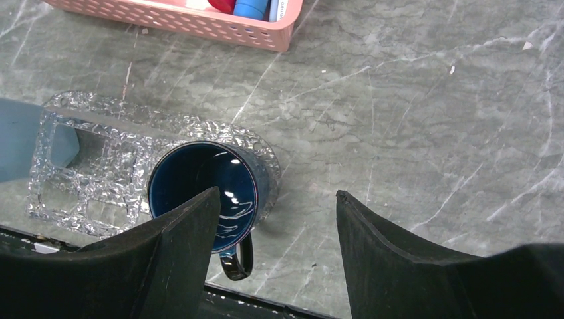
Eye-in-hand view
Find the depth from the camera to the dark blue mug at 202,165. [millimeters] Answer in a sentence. The distance from the camera to the dark blue mug at 202,165 is 286mm.
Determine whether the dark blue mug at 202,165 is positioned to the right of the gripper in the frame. no
